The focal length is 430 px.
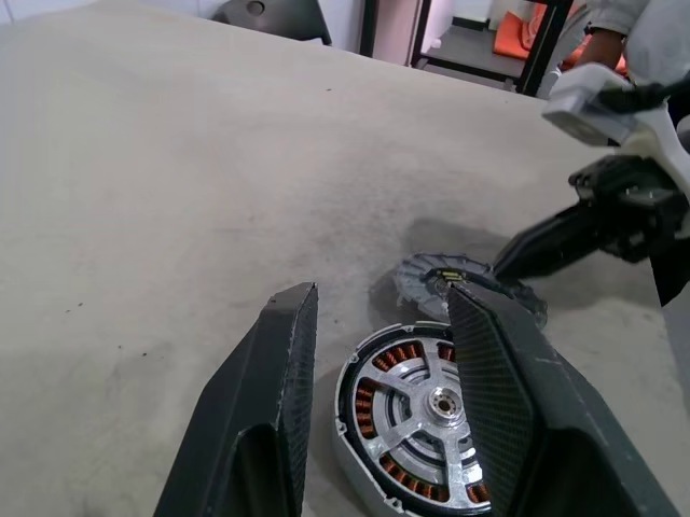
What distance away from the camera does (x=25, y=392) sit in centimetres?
18.9

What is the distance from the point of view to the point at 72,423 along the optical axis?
0.593 ft

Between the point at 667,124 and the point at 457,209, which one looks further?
the point at 457,209

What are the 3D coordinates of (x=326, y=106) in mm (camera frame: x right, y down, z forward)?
(-22, -172, 466)

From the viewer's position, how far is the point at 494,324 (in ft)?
0.250

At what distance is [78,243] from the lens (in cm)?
26.6

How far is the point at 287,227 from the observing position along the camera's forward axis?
0.983 ft

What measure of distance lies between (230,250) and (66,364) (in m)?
0.111

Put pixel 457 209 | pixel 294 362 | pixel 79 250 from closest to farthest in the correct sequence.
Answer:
pixel 294 362 → pixel 79 250 → pixel 457 209

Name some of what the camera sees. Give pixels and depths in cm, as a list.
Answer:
- spoked rotor (441,402): 16.7 cm

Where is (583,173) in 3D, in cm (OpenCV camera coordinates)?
(14.0, -5.2, 24.6)

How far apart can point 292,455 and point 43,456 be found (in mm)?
161

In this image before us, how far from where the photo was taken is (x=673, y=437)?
20.1cm

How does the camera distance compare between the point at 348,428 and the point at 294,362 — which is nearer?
the point at 294,362

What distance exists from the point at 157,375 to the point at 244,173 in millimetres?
192

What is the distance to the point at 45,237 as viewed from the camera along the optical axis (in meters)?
0.268

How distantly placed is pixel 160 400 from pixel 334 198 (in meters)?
0.195

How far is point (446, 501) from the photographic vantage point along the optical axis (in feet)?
0.470
